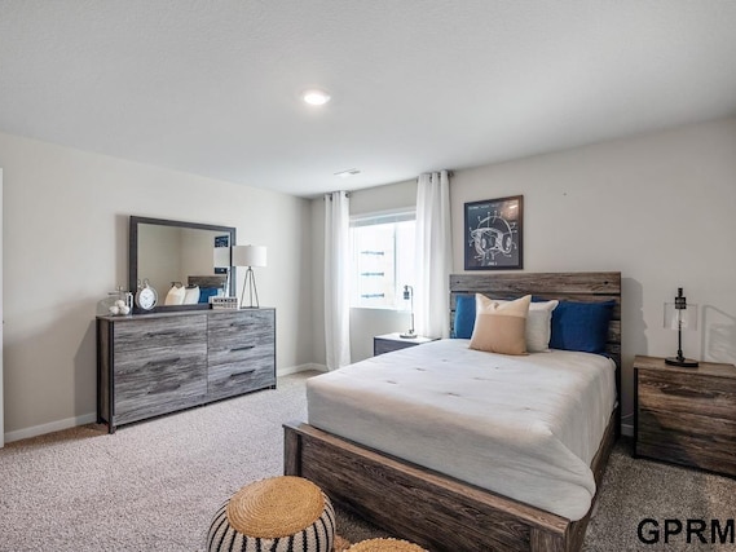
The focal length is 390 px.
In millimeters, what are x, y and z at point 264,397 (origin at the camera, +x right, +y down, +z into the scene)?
(-1104, 1301, 4197)

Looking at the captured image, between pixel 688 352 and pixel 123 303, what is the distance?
15.5ft

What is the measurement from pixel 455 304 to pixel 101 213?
136 inches

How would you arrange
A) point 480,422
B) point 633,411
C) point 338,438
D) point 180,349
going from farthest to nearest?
point 180,349
point 633,411
point 338,438
point 480,422

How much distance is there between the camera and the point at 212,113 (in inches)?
107

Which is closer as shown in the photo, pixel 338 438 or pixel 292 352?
pixel 338 438

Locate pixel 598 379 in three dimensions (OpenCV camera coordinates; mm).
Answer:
(1450, 651, 2430)

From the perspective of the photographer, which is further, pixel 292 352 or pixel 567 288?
pixel 292 352

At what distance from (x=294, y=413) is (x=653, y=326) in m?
3.16

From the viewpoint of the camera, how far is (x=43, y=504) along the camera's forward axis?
2.21 meters

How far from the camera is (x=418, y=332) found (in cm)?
433

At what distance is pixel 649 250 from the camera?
3.07 metres

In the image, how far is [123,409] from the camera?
332 cm

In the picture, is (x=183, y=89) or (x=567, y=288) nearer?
(x=183, y=89)

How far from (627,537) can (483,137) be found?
2751 millimetres

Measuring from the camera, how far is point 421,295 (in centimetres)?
431

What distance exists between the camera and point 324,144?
132 inches

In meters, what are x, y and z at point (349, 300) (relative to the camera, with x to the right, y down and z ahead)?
(-0.23, 0.32, 5.11)

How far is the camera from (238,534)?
1.37 meters

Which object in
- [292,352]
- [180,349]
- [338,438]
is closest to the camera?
[338,438]

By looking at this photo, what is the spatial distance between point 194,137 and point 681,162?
381 centimetres

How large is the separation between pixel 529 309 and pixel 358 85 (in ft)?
6.92

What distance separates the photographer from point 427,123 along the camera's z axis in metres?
2.90
